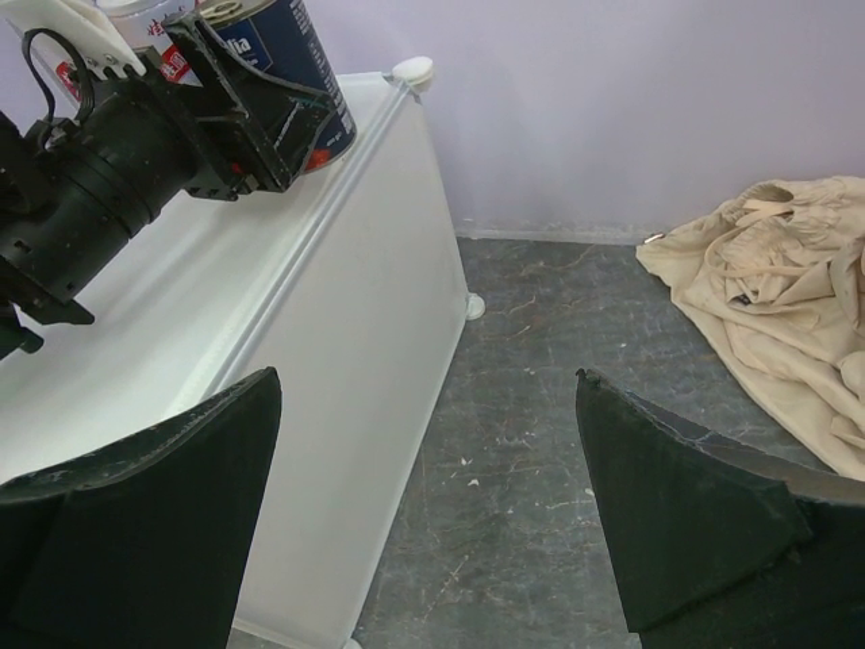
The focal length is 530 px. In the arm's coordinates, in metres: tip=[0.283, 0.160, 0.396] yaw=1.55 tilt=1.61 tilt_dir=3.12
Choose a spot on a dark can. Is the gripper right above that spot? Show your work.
Dark can: pixel (272, 33)
Going straight down, the gripper lands at: (531, 647)
Gap right in the picture ≈ -0.089 m
Gap up in the picture ≈ 0.247 m
Picture right, in the arm's axes = (cos(yaw), sin(yaw)) = (cos(1.55), sin(1.55)) = (0.021, 1.000)
Picture up, in the arm's axes = (-sin(yaw), cos(yaw)) = (-1.000, 0.021)
Move = gap right × picture right + gap up × picture up = -0.089 × (0.021, 1.000) + 0.247 × (-1.000, 0.021) = (-0.249, -0.084) m
New position = tip + move = (0.283, 0.160) + (-0.249, -0.084) = (0.034, 0.076) m
Distance to move = √((-0.249)² + (-0.084)²) = 0.263 m
Lined up (within 0.02 m)? 0.263 ≥ 0.02, so no
